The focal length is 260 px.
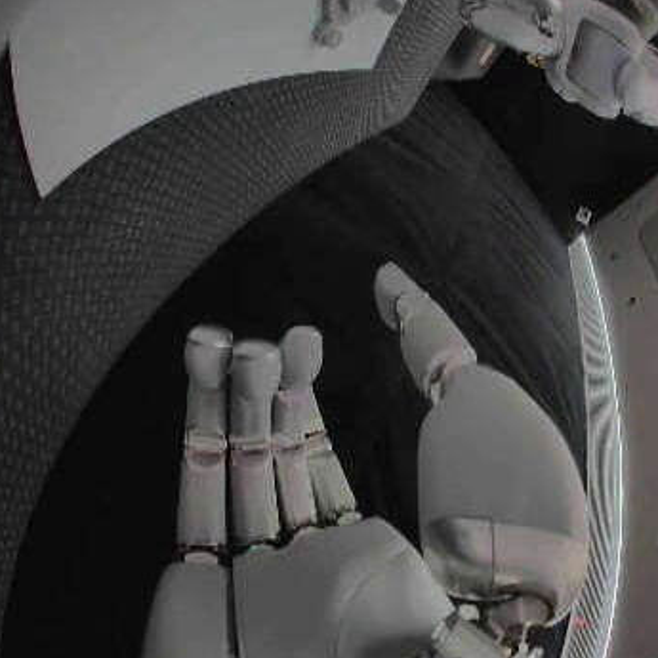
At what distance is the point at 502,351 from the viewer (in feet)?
2.83

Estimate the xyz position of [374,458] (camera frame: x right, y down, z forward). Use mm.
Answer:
(103, 240, 557)

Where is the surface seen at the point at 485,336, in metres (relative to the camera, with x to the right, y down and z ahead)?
(0.584, 0.010, 0.855)

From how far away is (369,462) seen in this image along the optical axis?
549mm

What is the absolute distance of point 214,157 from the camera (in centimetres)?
19.8

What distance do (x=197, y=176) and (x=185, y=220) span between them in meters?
0.04

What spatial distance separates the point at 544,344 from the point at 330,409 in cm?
120.5

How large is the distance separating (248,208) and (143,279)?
14.9 centimetres

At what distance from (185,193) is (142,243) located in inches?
1.89

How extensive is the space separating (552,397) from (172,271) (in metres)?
1.41

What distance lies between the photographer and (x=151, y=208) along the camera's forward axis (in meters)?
0.17

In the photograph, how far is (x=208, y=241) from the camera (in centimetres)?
26.9

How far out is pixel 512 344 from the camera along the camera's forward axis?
0.91m

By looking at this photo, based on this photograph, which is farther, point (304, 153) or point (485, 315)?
point (485, 315)

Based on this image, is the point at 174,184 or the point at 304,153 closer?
the point at 174,184

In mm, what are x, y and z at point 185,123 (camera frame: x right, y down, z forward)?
(-100, -116, 148)

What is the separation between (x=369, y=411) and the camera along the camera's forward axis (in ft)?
1.97

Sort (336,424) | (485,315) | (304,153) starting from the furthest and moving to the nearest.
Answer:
(485,315)
(336,424)
(304,153)

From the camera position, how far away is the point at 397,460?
57.3 centimetres

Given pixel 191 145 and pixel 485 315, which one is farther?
pixel 485 315

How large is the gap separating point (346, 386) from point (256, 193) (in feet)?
1.35

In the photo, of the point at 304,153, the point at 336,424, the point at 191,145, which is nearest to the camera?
the point at 191,145

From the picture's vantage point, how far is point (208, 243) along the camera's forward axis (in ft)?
0.89
